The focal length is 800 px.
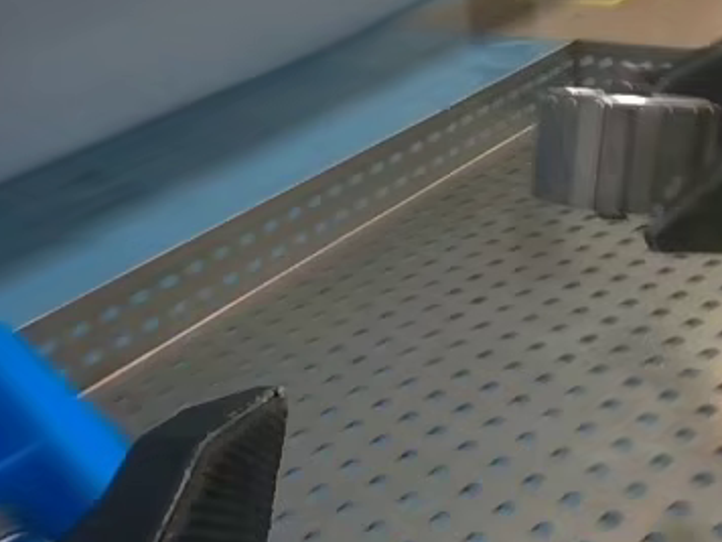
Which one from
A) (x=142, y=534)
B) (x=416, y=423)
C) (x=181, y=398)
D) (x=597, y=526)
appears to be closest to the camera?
(x=142, y=534)

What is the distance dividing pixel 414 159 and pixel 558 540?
278mm

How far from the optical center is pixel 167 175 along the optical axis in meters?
0.58

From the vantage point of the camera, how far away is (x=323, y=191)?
16.85 inches

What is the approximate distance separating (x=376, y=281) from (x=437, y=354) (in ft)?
0.25

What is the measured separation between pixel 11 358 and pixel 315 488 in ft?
0.38

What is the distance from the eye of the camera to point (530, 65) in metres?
0.52

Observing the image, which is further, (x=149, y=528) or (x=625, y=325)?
(x=625, y=325)

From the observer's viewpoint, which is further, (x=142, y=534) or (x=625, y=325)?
(x=625, y=325)

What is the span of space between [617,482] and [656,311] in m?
0.10

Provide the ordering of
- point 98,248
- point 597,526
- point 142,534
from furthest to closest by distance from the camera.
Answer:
point 98,248 → point 597,526 → point 142,534

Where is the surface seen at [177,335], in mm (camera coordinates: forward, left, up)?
(392, 87, -32)

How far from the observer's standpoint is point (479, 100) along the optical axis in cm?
49.3

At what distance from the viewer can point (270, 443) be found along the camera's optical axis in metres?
0.10

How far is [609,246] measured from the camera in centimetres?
37.3

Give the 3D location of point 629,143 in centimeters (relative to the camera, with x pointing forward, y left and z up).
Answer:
(15.4, -5.3, 2.5)

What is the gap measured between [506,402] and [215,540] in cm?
22.4

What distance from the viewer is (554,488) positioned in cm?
24.9

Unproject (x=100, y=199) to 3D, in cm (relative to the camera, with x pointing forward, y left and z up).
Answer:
(56.4, 17.4, 4.7)

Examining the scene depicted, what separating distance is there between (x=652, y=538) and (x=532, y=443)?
5.7 centimetres

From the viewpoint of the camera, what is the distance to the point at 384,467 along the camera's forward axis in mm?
276

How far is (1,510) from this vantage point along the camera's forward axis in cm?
24.9

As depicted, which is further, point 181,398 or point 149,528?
point 181,398
